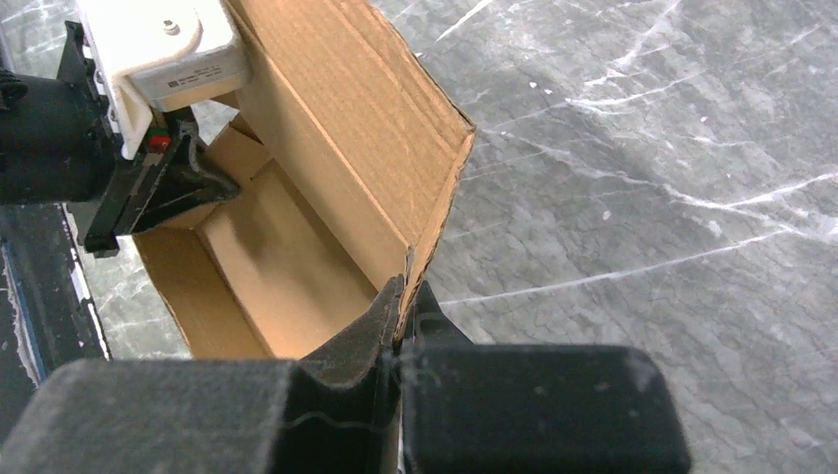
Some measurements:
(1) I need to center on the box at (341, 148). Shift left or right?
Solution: Left.
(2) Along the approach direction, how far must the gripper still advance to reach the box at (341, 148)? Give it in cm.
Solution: 3.5 centimeters.
